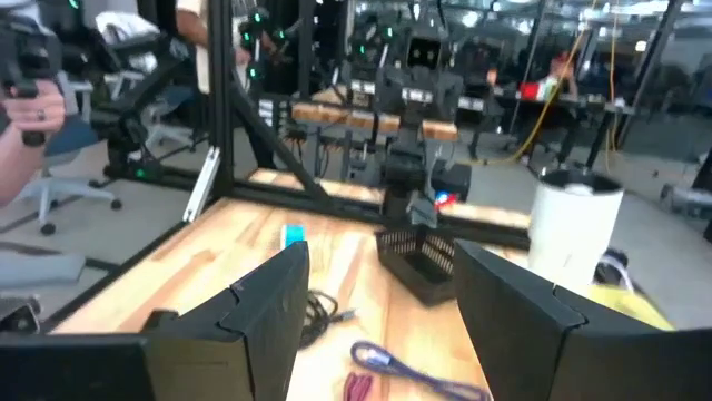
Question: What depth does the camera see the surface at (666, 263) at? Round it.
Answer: Around 2.3 meters.

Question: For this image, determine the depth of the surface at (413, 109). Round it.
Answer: Around 0.5 meters.

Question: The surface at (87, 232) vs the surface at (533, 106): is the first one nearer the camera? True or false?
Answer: True.

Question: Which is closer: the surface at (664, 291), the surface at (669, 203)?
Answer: The surface at (664, 291).

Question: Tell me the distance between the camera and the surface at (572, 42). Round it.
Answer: Around 3.6 meters.

